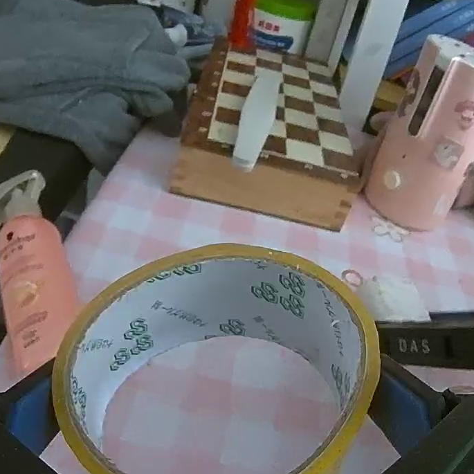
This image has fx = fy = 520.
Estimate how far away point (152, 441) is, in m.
0.250
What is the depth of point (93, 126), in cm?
41.2
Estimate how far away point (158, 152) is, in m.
0.456
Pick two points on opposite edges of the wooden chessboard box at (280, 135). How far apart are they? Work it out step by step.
True size ≈ 14.6 cm
Edges: (188, 113), (355, 153)
Size in pixels = √((355 − 188)² + (153 − 113)²) = 172 px
